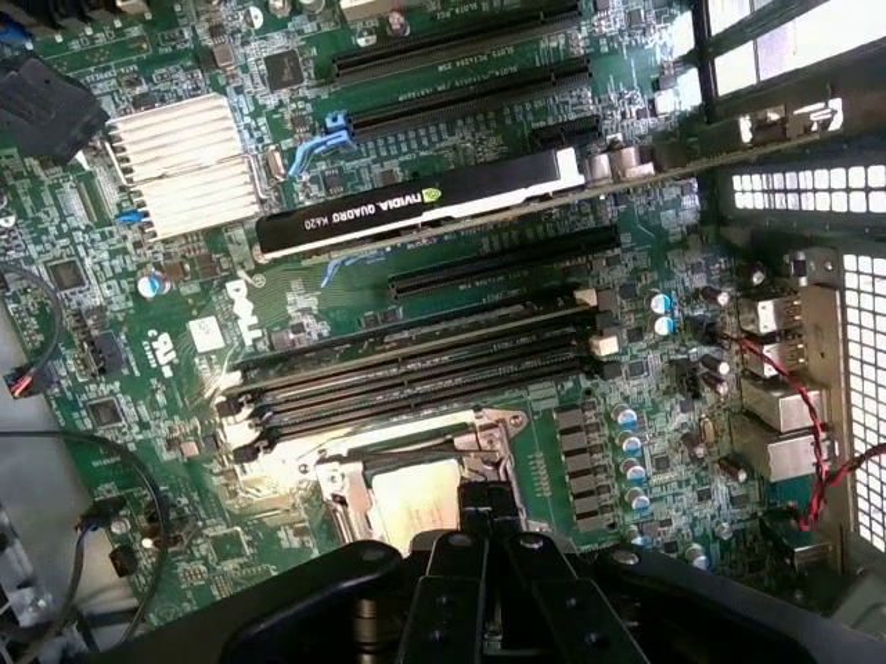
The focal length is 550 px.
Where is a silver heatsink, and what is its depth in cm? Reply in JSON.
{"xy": [187, 165], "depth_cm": 19.8}
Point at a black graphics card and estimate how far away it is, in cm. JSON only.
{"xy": [414, 213], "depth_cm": 14.4}
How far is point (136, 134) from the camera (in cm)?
19.5
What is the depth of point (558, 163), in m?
0.142
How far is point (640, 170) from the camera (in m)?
0.141
